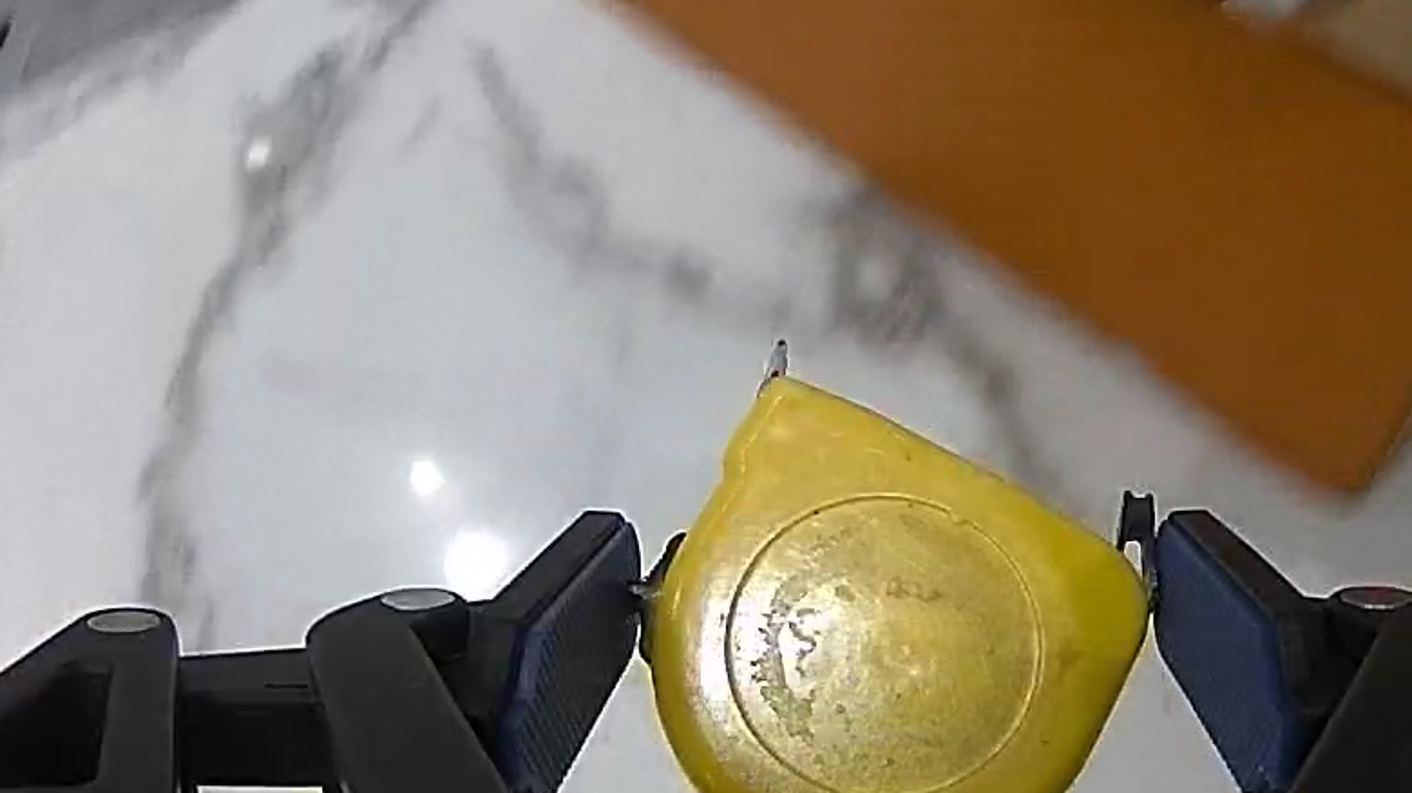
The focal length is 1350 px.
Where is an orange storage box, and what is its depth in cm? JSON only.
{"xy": [1085, 76], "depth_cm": 28.6}
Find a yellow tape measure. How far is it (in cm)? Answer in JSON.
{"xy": [895, 665], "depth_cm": 13.3}
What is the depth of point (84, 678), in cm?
8.1
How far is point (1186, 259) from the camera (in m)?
0.297
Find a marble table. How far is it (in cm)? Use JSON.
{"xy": [180, 384], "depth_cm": 32.8}
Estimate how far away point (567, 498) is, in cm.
31.1
